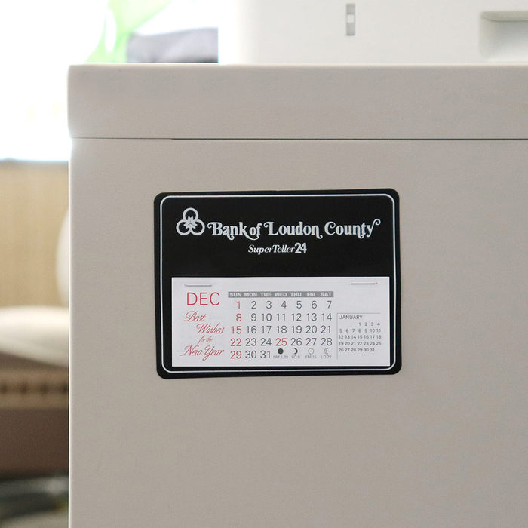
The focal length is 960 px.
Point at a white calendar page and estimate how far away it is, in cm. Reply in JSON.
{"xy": [280, 322], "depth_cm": 37.4}
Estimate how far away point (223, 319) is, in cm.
37.4
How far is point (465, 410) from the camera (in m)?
0.372
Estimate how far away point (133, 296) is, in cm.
37.2
